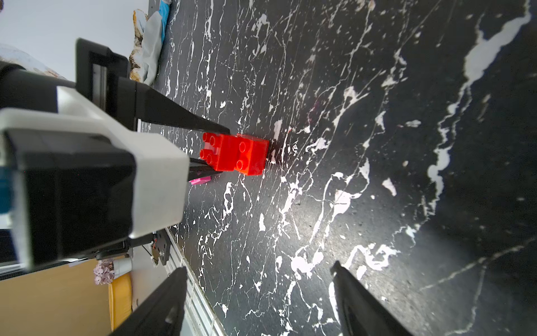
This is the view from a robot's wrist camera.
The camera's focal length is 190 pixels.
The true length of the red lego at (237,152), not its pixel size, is 0.06 meters.
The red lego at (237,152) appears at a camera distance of 0.17 meters.
